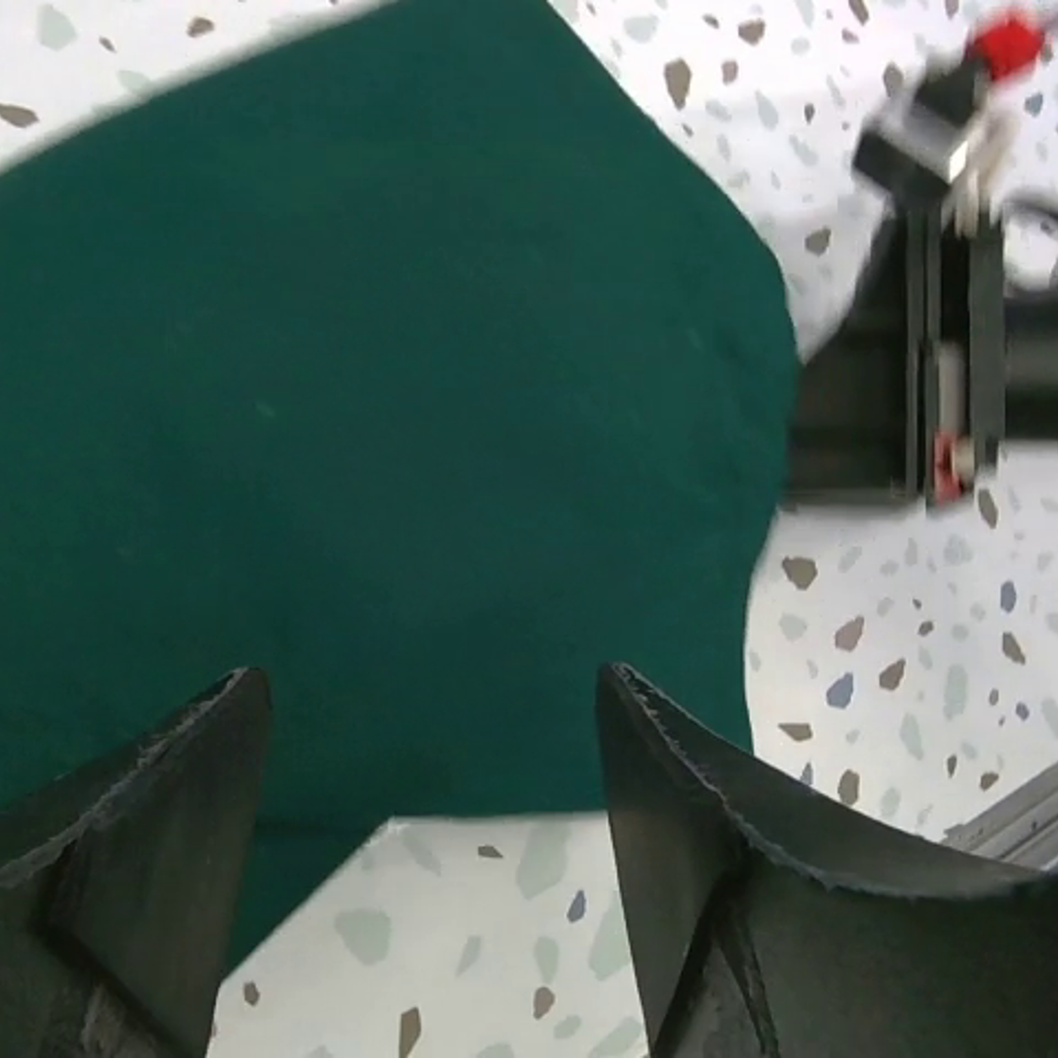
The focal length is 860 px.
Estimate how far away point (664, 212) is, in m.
0.371
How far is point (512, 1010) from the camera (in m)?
0.308
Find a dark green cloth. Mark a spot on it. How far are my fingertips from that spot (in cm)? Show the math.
Where the fingertips would meet: pixel (433, 678), depth ~ 14.8 cm
Dark green cloth: pixel (362, 373), depth ~ 30.2 cm
Ahead = object depth - fingertip depth = 30.2 - 14.8 = 15.4 cm
Right of the fingertips ~ -3.4 cm
Down from the fingertips ~ -8.1 cm
Straight-line distance = sqrt(ahead**2 + right**2 + down**2) = sqrt(15.4**2 + (-3.4)**2 + (-8.1)**2) = 17.7 cm
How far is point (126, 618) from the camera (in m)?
0.264
